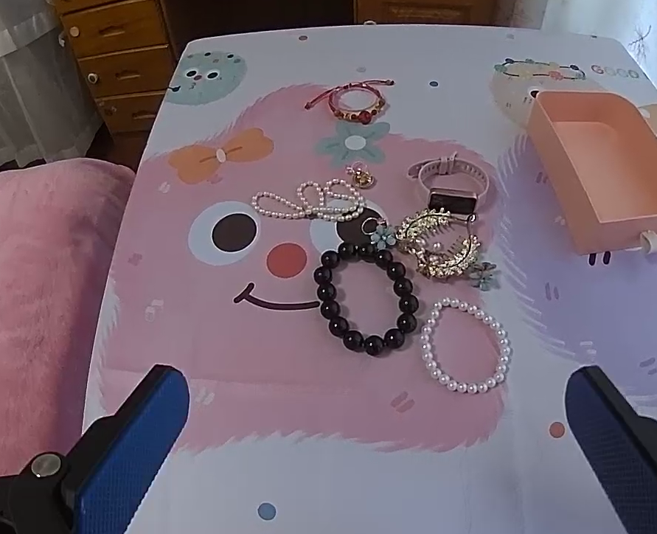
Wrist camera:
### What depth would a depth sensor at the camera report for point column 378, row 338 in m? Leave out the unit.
0.334

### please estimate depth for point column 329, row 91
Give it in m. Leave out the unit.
0.489

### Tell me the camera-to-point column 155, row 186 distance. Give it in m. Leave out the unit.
0.442

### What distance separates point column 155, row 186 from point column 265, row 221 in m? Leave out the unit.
0.136

